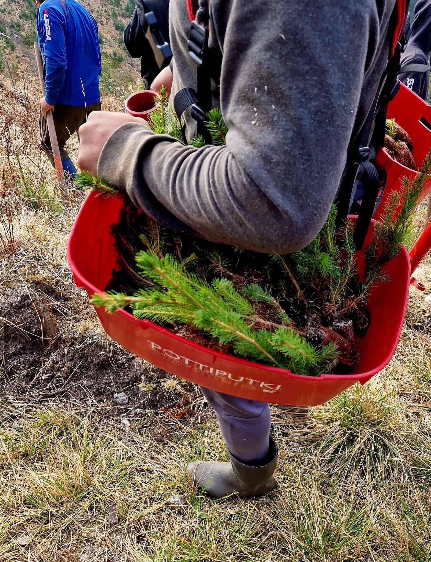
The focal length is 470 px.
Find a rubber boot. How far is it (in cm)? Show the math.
Pixel: (235, 476)
Edge pixels: (194, 480), (273, 472)
Apparent span = √((273 − 194)² + (480 − 472)²) = 79 px
Real span ≈ 23.4 cm
Depth = focal length × real span / apparent span = 470 × 23.4 / 79 = 139.2 cm
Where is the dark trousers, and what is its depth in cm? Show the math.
Pixel: (63, 126)
Edge pixels: (41, 149), (99, 101)
Apparent span = √((99 − 41)² + (149 − 101)²) = 75 px
Real span ≈ 49.0 cm
Depth = focal length × real span / apparent span = 470 × 49.0 / 75 = 307.1 cm
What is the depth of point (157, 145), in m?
0.805
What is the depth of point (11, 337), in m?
1.665
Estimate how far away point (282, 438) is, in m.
1.550
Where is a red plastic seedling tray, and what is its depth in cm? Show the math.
Pixel: (210, 361)
Edge pixels: (76, 280), (382, 367)
Apparent span = √((382 − 76)² + (367 − 280)²) = 318 px
Real span ≈ 58.8 cm
Depth = focal length × real span / apparent span = 470 × 58.8 / 318 = 86.9 cm
